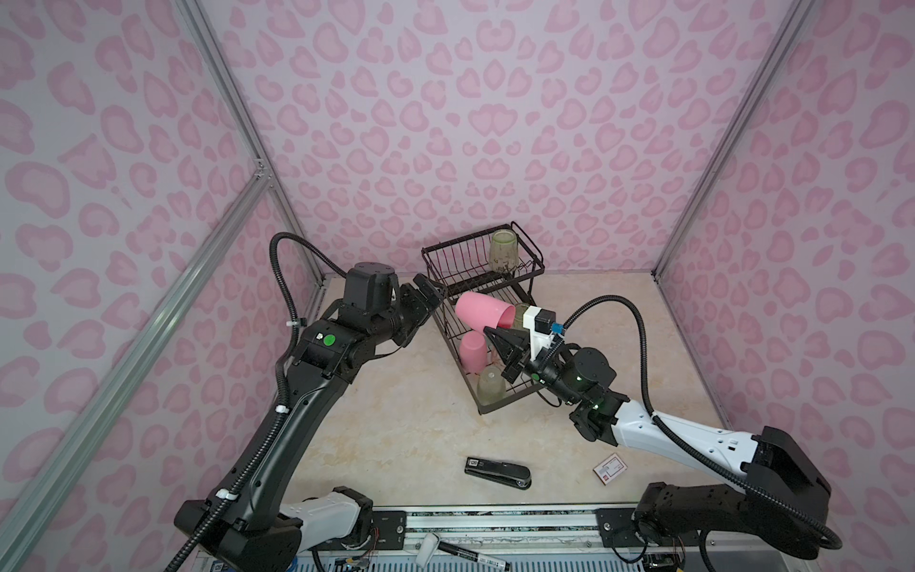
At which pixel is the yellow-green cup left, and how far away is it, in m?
(503, 243), 0.912 m
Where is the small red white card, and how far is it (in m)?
(612, 466), 0.822 m
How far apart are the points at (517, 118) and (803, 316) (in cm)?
77.0
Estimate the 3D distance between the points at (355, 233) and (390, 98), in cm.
42.2
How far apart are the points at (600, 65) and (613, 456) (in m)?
0.90
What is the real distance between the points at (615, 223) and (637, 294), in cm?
25.8
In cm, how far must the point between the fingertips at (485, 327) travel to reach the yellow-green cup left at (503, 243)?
31.7
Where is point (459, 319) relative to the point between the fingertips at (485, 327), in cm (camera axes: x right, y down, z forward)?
-5.1, -1.3, 5.4
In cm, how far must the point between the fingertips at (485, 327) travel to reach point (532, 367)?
11.5
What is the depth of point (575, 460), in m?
0.84
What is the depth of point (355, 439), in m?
0.88
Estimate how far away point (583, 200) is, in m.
1.06
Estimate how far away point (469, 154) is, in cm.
94.9
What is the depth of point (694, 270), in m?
1.09
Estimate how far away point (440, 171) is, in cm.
98.4
